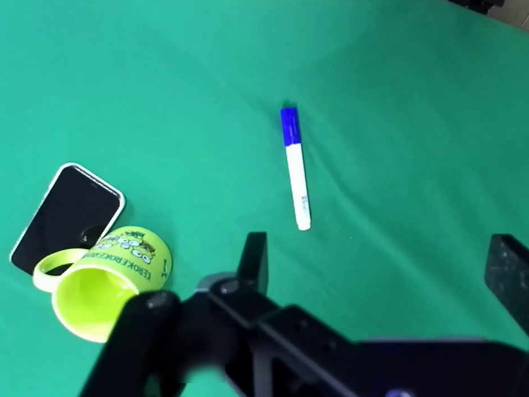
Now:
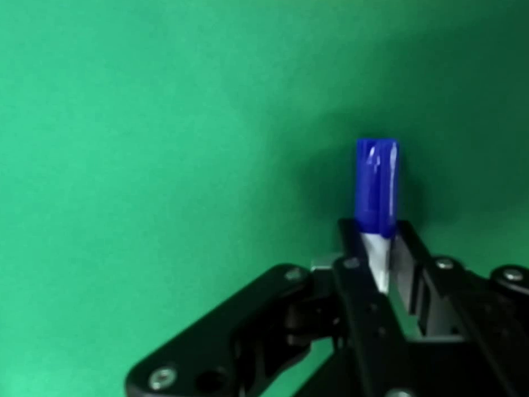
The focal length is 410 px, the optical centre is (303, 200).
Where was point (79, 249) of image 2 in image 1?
[198, 171]
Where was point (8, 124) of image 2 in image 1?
[165, 126]
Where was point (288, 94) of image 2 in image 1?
[266, 94]
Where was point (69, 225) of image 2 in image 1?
[193, 161]
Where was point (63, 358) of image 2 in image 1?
[198, 219]
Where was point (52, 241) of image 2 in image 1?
[187, 169]
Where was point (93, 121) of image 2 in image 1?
[196, 119]
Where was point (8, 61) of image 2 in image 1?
[163, 103]
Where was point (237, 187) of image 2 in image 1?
[254, 134]
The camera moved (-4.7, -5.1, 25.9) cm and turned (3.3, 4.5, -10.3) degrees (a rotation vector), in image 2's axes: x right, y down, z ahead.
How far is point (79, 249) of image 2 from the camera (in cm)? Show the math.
Same point in image 1: (198, 171)
Lens distortion: small
Corrected for the turn = (198, 171) rotated by (-3.3, -4.5, 10.3) degrees = (168, 173)
Disparity in x = 168 - 79 = 89 px
Pixels from centre = 168 - 303 = -135 px
Depth = (focal length * move right - pixels from centre * move ahead) / disparity = (410 * (-4.7) - (-135) * 25.9) / 89 = (-1927 - (-3496.5)) / 89 = 1569.5 / 89 = 17.6 cm
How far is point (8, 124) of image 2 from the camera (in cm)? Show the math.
Same point in image 1: (165, 126)
Lens distortion: small
Corrected for the turn = (165, 126) rotated by (-3.3, -4.5, 10.3) degrees = (144, 122)
Disparity in x = 144 - 8 = 136 px
Pixels from centre = 144 - 303 = -159 px
Depth = (focal length * move right - pixels from centre * move ahead) / disparity = (410 * (-4.7) - (-159) * 25.9) / 136 = (-1927 - (-4118.1)) / 136 = 2191.1 / 136 = 16.1 cm
